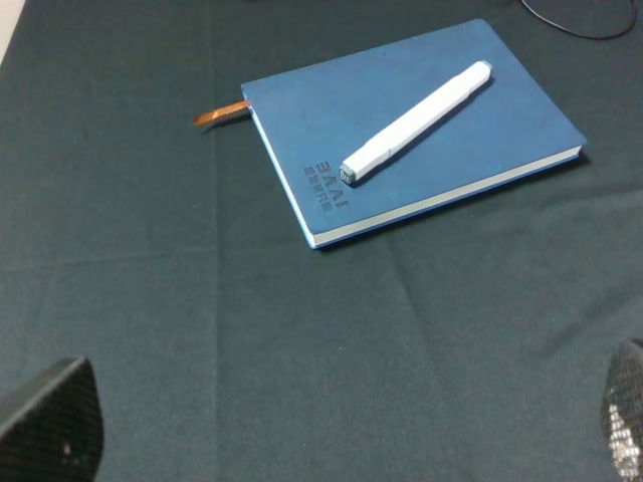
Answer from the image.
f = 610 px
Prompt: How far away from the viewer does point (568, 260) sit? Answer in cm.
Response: 39.5 cm

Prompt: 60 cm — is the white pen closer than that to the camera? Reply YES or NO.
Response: YES

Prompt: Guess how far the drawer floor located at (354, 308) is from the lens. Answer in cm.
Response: Not in the image

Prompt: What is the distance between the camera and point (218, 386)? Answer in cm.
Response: 34.8 cm

